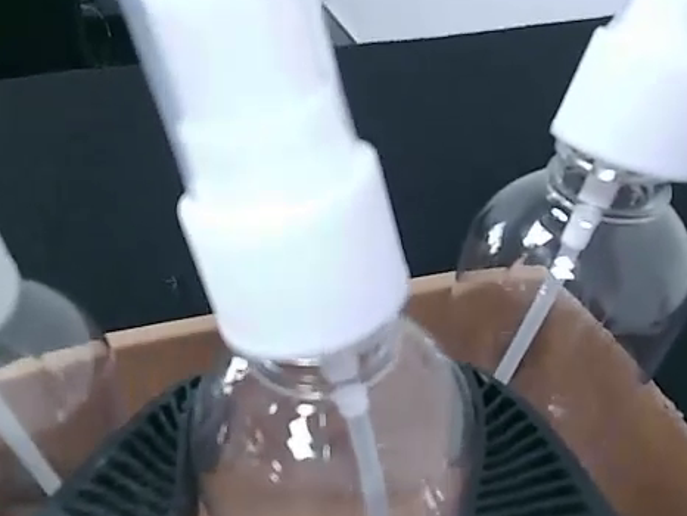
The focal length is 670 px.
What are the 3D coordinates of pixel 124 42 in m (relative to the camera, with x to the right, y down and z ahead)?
(-0.452, -0.445, 1.382)

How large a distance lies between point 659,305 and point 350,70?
0.234 meters

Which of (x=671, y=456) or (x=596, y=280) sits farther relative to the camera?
(x=671, y=456)

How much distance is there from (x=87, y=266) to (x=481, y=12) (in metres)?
0.718

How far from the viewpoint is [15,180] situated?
0.262 m

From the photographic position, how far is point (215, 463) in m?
0.101

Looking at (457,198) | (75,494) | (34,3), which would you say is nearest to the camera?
(75,494)

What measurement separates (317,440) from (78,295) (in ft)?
0.504

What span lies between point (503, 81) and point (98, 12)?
123.2 cm

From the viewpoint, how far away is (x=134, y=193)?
0.847 ft

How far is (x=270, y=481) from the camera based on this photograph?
0.321 feet

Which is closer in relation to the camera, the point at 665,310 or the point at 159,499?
the point at 159,499

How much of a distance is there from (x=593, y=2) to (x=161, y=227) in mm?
541

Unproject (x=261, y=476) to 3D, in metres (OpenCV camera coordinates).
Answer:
(-0.012, 0.033, 0.098)

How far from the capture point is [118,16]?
1.373 m

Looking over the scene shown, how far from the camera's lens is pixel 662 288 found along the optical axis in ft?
0.389

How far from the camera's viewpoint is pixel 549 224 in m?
0.119

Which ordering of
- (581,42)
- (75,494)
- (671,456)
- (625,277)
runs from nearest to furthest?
(75,494) → (625,277) → (671,456) → (581,42)

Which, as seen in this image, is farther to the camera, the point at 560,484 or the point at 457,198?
the point at 457,198

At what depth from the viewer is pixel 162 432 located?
0.103 meters

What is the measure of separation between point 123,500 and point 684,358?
0.192 meters

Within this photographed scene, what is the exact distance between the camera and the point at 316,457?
96 millimetres

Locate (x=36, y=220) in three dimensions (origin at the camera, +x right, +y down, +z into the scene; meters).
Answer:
(-0.114, -0.014, 0.246)
